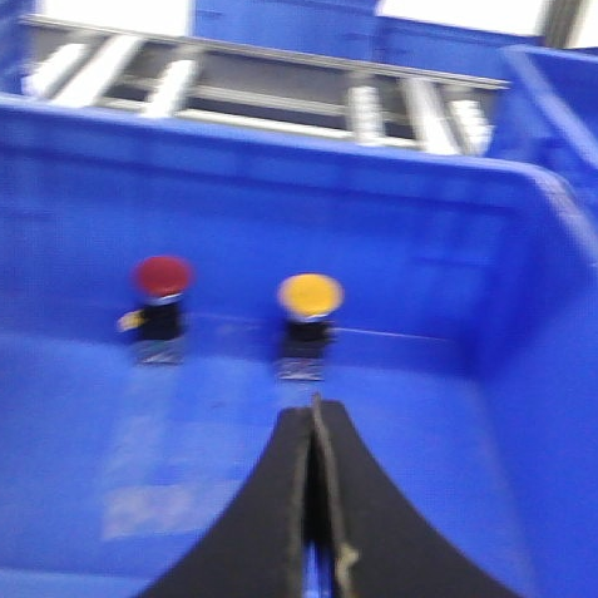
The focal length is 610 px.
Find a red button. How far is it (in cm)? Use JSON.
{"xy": [161, 275], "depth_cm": 40.8}
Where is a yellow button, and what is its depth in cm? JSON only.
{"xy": [309, 296], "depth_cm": 40.6}
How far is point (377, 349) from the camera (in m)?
0.48
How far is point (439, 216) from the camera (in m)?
0.43
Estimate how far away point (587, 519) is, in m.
0.31
